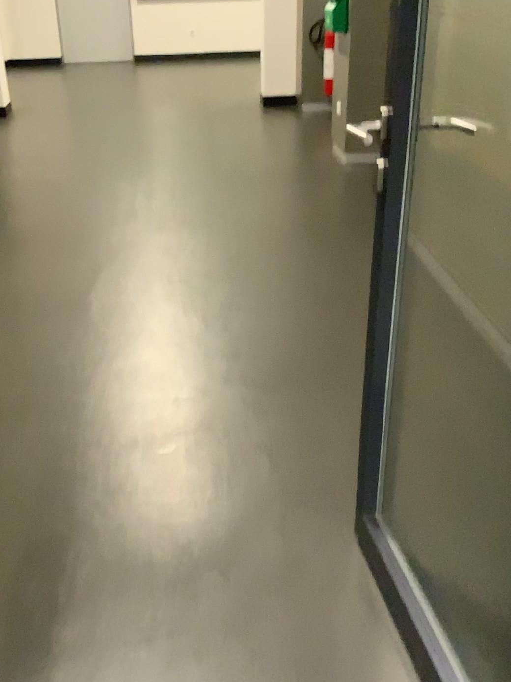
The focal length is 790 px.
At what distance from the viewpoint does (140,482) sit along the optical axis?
2295mm

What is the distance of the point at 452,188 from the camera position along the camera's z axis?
329 centimetres

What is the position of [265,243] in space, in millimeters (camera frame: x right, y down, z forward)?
(49, -512, 4163)

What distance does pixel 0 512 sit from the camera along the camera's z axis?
7.13 feet

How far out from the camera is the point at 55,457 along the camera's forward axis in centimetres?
242

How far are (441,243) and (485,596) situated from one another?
5.86 ft

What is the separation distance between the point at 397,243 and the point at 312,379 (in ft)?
3.93

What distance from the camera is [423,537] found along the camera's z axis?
6.72 feet

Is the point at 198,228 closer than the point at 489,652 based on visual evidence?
No

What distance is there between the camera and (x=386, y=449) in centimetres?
185

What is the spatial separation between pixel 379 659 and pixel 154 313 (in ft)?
6.55

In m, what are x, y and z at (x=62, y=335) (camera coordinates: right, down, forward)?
(-0.79, -0.02, 3.19)

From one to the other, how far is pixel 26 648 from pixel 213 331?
169cm

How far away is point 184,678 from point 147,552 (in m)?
0.42

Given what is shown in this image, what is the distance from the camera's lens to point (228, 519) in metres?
2.13

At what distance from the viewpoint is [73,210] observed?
187 inches

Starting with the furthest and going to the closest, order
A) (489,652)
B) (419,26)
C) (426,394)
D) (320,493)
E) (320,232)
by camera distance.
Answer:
(320,232) > (320,493) > (426,394) > (489,652) > (419,26)

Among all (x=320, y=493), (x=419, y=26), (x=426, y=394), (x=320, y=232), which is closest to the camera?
(x=419, y=26)

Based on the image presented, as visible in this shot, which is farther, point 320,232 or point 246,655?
point 320,232

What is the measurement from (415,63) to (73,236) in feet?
10.1

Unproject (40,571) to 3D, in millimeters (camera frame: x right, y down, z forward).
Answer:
(-544, 582, 1954)

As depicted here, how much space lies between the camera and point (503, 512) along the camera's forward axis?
2047mm
